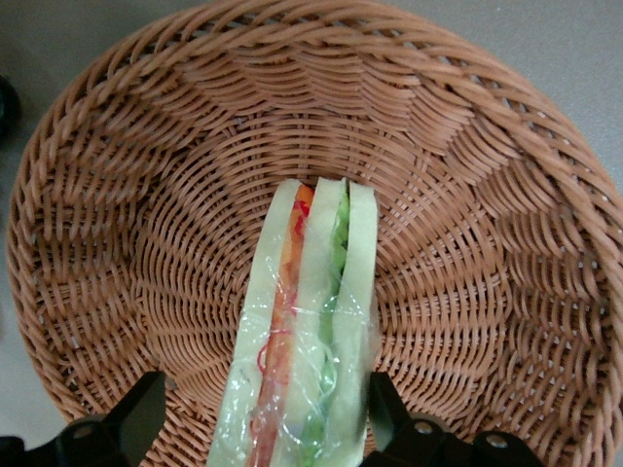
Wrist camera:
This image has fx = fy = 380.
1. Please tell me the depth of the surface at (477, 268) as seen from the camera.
7.3 in
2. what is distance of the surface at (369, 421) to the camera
5.5 in
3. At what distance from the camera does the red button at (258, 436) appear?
I can't answer that: there isn't a red button in the photo.
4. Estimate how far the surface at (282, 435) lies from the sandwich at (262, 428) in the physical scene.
0.3 in
